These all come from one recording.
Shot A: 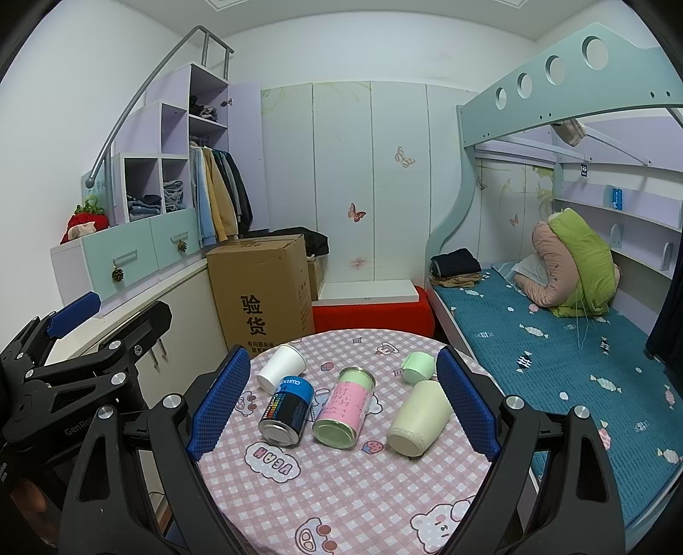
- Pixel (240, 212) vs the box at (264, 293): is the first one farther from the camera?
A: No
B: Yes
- B: Yes
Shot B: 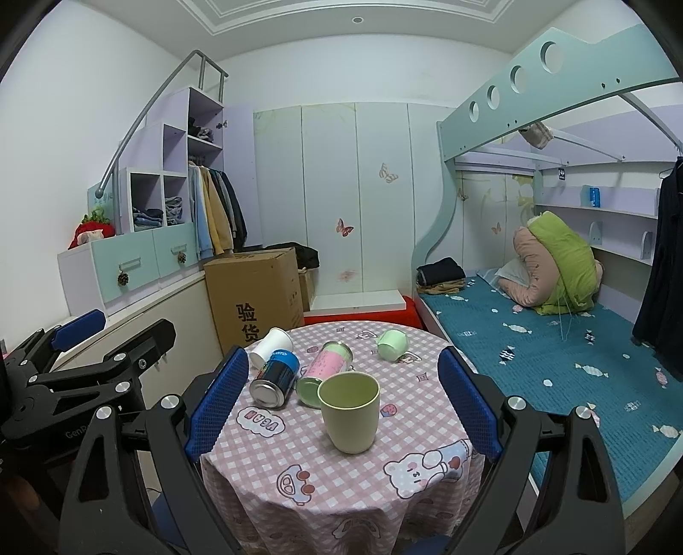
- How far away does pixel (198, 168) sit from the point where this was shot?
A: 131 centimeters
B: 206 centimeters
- A: 131 centimeters
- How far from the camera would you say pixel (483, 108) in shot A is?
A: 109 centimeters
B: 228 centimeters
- A: 109 centimeters
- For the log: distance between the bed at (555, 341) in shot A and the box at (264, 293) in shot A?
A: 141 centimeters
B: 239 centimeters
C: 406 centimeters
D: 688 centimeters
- A: 141 centimeters
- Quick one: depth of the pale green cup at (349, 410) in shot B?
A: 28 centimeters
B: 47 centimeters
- A: 28 centimeters
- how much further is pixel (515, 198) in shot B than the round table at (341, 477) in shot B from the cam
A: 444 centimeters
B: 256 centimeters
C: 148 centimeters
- C: 148 centimeters
